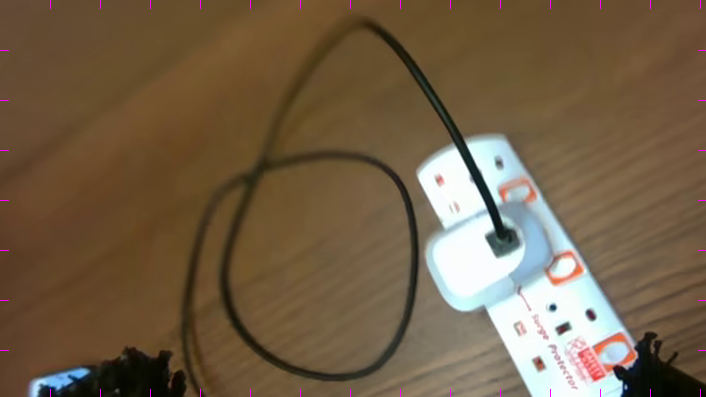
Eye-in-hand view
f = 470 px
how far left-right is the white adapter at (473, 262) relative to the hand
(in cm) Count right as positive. 4.2
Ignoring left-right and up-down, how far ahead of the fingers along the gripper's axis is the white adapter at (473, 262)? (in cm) 16.1
